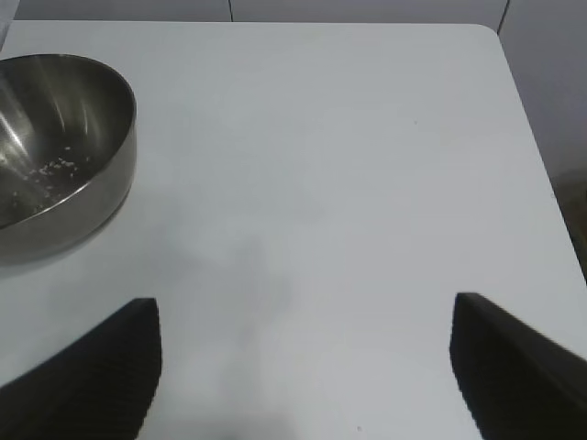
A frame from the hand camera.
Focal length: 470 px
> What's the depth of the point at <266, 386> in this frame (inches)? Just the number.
13.1
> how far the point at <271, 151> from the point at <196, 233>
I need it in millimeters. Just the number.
123
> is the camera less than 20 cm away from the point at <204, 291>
no
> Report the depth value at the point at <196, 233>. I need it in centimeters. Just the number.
42.4
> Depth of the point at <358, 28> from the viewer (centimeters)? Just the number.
63.4
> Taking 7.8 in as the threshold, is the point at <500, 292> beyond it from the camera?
yes
